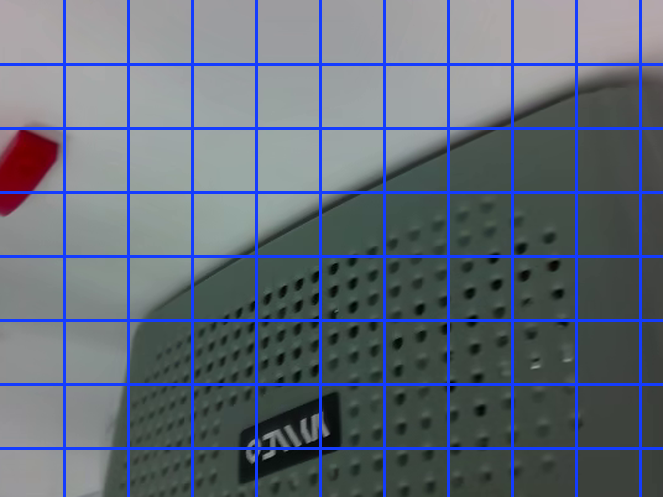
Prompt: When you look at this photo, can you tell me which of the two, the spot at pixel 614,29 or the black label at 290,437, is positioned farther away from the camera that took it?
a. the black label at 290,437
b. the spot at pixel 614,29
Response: a. the black label at 290,437

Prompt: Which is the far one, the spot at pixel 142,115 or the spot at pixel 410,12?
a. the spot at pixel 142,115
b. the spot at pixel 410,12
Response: a. the spot at pixel 142,115

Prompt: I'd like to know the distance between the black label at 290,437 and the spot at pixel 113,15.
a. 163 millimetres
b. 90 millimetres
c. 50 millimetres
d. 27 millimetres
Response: a. 163 millimetres

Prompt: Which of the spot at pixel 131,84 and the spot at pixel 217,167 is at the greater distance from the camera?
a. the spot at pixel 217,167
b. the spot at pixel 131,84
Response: a. the spot at pixel 217,167

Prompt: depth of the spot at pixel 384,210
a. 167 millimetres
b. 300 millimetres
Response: b. 300 millimetres

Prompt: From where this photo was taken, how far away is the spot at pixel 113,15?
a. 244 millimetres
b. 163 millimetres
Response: a. 244 millimetres

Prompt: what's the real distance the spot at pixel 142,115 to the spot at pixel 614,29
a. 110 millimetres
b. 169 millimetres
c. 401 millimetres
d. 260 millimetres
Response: b. 169 millimetres

